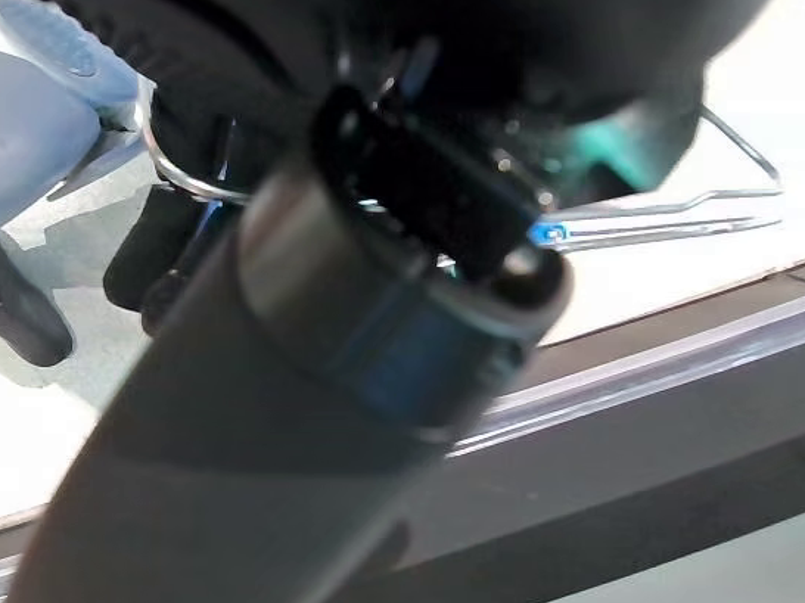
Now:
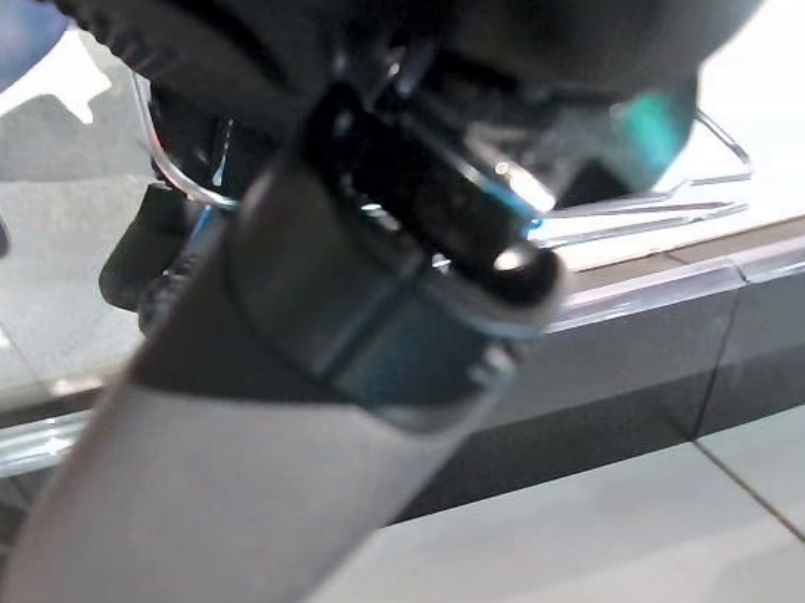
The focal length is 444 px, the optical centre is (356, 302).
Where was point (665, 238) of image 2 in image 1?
[788, 256]
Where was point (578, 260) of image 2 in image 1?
[683, 294]
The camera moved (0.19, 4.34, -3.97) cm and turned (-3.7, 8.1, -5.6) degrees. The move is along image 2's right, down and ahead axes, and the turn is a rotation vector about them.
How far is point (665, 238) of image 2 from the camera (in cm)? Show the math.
Match in image 1: (788, 256)
Lens distortion: small
With the camera's turn undone = (788, 256) rotated by (3.7, -8.1, 5.6) degrees = (685, 269)
Parallax in y = 269 - 238 = 31 px
Pixels from centre = 269 - 302 = -33 px
Depth = (focal length * move down - pixels from centre * move ahead) / parallax = (444 * 4.34 - (-33) * (-3.97)) / 31 = (1926.96 - 131.01) / 31 = 1795.95 / 31 = 57.9 cm
